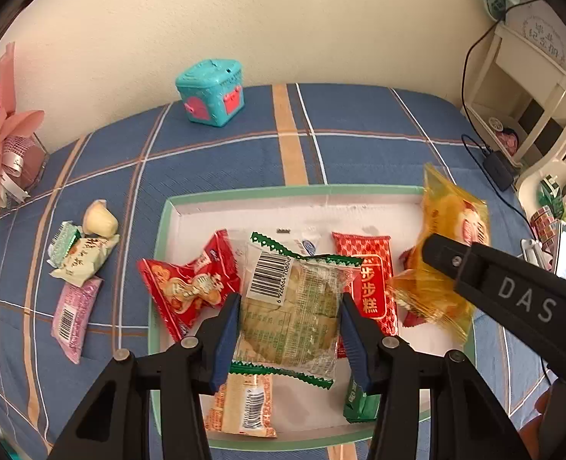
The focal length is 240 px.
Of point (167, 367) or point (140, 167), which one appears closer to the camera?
point (167, 367)

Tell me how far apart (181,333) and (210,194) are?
13.3 cm

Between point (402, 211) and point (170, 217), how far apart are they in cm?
25.6

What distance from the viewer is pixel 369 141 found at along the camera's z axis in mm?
297

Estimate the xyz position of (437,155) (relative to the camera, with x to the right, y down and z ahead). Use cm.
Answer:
(24.1, -11.9, 29.5)

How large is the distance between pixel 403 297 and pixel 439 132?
1.210ft

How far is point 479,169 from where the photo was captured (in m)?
0.292

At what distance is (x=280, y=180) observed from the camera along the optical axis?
262 mm

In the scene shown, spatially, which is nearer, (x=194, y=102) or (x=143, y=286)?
(x=143, y=286)

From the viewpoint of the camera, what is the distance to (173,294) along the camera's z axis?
16.1 centimetres

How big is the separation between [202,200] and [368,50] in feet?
1.399

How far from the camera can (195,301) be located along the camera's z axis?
170mm

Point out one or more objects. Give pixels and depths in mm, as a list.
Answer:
- tray (162,243): 206 mm
- bed (365,152): 285 mm
- cookie pack (292,312): 105 mm

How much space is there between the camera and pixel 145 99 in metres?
0.370

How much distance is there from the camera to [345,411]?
0.146 m

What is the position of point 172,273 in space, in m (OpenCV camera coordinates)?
(-0.088, 0.034, 0.170)

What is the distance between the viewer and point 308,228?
0.777ft

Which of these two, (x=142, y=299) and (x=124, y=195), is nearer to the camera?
(x=142, y=299)
